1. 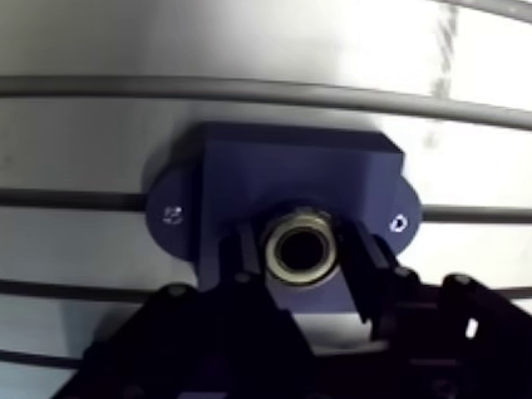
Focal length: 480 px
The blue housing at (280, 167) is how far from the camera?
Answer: Roughly 6.9 in
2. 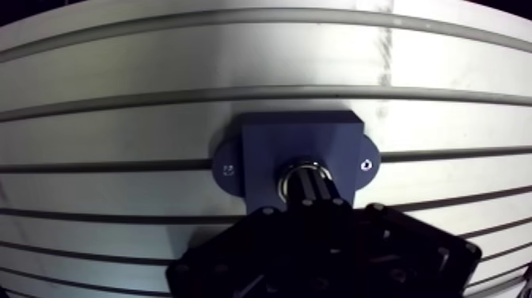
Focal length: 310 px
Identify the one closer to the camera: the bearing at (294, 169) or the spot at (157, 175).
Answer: The bearing at (294, 169)
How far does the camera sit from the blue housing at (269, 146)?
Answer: Roughly 7.3 in
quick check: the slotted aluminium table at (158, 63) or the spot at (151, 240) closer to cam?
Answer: The slotted aluminium table at (158, 63)
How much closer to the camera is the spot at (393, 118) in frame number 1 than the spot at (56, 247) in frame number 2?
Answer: 2.3 in
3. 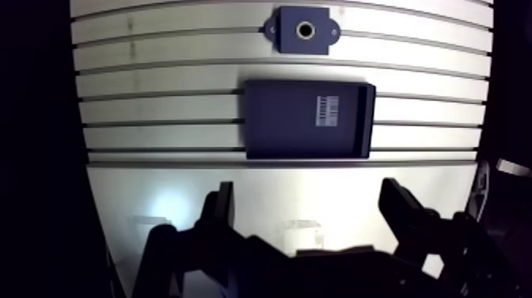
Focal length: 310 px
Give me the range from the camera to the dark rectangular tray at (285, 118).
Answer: Roughly 19.6 in
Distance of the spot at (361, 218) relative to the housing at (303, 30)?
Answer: Roughly 14.4 in
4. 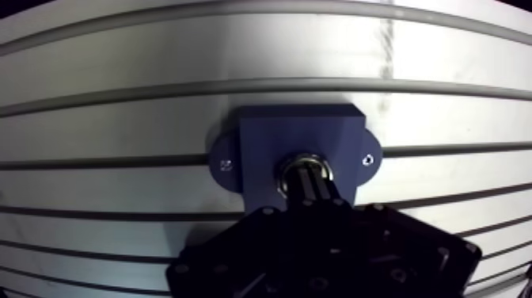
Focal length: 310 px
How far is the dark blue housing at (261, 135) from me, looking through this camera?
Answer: Roughly 6.9 in
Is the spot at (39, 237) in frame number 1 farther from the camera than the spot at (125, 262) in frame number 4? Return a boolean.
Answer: False
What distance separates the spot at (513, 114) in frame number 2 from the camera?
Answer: Roughly 7.8 in
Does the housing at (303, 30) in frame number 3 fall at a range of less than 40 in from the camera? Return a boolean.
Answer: True
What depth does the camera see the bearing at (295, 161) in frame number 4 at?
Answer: Roughly 7.0 in
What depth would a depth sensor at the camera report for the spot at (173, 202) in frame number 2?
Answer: Roughly 9.0 in
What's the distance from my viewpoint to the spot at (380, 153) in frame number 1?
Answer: Roughly 7.0 in
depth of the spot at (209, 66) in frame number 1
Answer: Roughly 7.0 in
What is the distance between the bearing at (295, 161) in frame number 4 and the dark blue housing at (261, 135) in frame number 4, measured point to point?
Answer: Roughly 1.0 in
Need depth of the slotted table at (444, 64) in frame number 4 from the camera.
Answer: Roughly 7.1 in
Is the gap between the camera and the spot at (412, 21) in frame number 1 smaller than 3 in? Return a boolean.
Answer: False
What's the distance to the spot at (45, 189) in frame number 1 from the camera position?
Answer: Roughly 7.5 in
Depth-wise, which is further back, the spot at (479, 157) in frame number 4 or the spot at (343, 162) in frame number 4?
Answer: The spot at (479, 157) in frame number 4
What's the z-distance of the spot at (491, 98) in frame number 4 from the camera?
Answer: Roughly 7.4 in
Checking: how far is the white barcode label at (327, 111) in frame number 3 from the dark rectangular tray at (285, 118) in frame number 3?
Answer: Roughly 2.8 in
